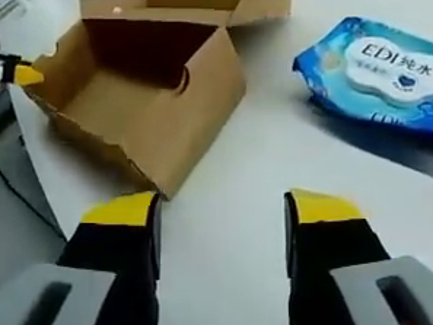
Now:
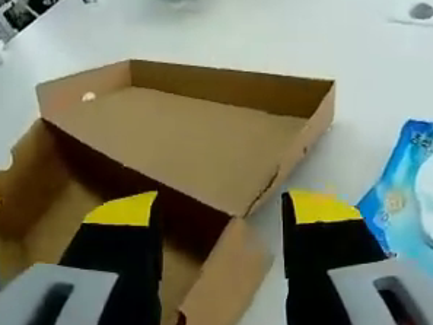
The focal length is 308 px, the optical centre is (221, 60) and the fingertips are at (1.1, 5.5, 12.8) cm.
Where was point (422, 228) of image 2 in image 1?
[346, 75]
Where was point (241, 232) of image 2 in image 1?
[225, 37]
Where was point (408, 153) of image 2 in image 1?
[344, 36]
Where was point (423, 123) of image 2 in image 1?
[356, 18]
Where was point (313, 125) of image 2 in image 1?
[273, 5]
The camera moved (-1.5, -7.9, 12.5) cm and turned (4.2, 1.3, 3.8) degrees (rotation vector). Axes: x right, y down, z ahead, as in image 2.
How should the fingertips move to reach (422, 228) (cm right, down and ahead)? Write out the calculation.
Match in image 1: (346, 75)
Lens distortion: too large to triangulate
Depth by eye ≈ 14.2 cm
Right of the camera ≈ 12.6 cm
Down from the camera ≈ 10.6 cm
Offset = (right, down, depth) - fingertips = (12.6, 10.6, 14.2) - (1.1, 5.5, 12.8) = (11.5, 5.1, 1.4) cm
Between the fingers? no
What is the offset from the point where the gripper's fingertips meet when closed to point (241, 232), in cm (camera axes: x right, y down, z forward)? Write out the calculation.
Match in image 1: (225, 37)
Lens distortion: too large to triangulate
Depth by eye ≈ 15.0 cm
Right of the camera ≈ 1.1 cm
Down from the camera ≈ 9.5 cm
Offset = (right, down, depth) - fingertips = (1.1, 9.5, 15.0) - (1.1, 5.5, 12.8) = (0.0, 4.0, 2.2) cm
Between the fingers? no
